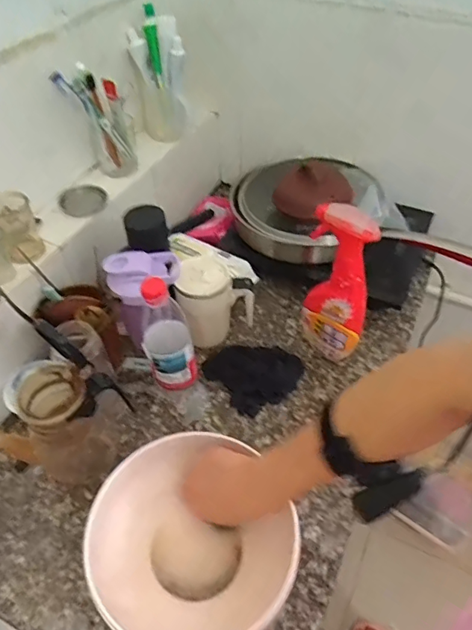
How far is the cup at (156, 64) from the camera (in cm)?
88.5
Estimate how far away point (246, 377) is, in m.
0.77
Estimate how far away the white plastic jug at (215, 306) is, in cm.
79.6
